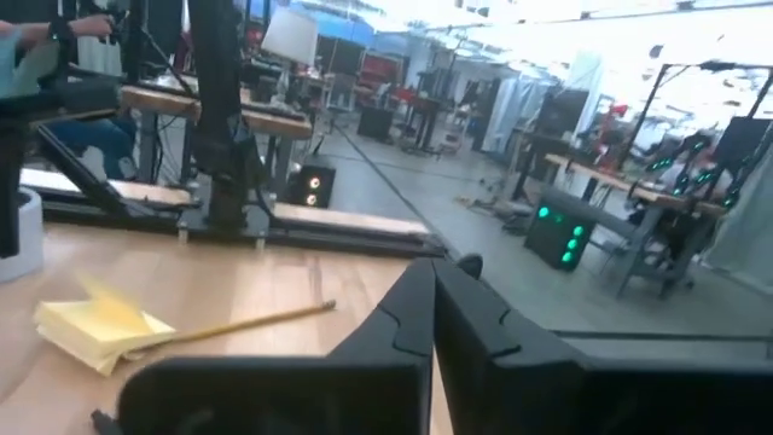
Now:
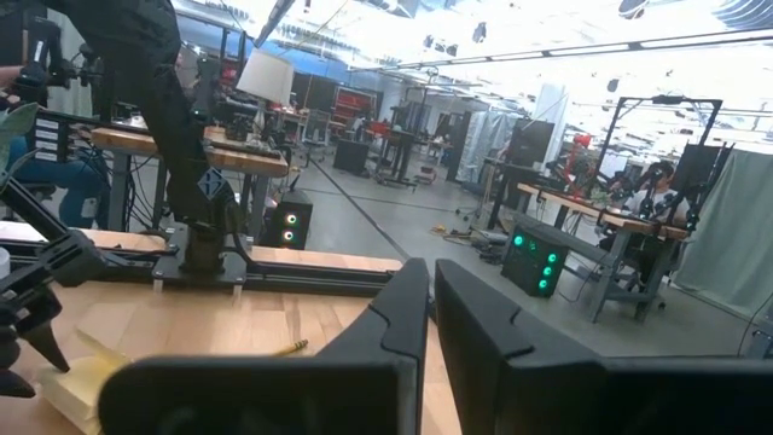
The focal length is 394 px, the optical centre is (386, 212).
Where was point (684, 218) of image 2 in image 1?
[723, 194]
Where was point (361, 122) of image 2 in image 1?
[387, 88]
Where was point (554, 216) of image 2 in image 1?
[583, 189]
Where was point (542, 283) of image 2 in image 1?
[566, 256]
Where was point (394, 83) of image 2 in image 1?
[422, 48]
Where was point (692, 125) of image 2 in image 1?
[741, 95]
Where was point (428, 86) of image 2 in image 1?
[456, 51]
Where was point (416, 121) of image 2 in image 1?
[443, 88]
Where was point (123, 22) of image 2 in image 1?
moved
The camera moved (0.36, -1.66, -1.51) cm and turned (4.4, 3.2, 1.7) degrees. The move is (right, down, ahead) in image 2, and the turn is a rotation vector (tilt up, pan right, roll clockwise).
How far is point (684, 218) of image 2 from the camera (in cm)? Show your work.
Match in image 1: (723, 194)
Lens distortion: small
Corrected for the turn = (723, 194) rotated by (-4.4, -3.2, -1.7) degrees = (686, 215)
Disparity in y = 215 - 218 = -3 px, too small to triangulate
Estimated depth ~ 312.3 cm
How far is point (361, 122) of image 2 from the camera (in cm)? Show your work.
Match in image 1: (387, 88)
Lens distortion: small
Corrected for the turn = (387, 88) rotated by (-4.4, -3.2, -1.7) degrees = (362, 121)
Disparity in x = 362 - 361 = 1 px, too small to triangulate
Estimated depth ~ 525.6 cm
